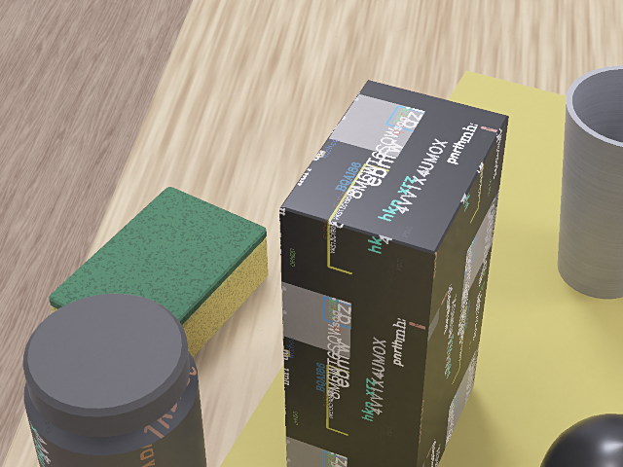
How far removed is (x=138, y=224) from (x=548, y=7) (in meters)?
0.366

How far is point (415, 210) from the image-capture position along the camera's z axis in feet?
1.526

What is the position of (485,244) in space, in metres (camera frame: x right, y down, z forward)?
(0.075, 0.005, 0.540)

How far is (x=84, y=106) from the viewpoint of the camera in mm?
2107

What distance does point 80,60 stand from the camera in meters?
2.203

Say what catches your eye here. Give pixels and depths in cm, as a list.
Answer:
- jar (113, 386): 43.1 cm

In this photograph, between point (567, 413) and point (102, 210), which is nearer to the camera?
point (567, 413)

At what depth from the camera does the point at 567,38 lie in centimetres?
84.4

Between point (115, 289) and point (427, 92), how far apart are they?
27.3cm

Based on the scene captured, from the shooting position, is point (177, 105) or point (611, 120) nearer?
point (611, 120)

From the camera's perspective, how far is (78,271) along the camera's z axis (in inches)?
24.91

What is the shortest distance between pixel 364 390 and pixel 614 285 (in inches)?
7.90

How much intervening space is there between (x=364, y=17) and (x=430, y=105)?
1.200 ft

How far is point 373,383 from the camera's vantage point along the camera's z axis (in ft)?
1.676

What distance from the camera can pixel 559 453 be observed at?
52.7 centimetres

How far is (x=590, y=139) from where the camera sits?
1.951ft

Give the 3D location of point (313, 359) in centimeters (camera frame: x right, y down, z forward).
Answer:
(0.1, 5.2, 51.7)

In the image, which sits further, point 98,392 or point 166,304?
point 166,304
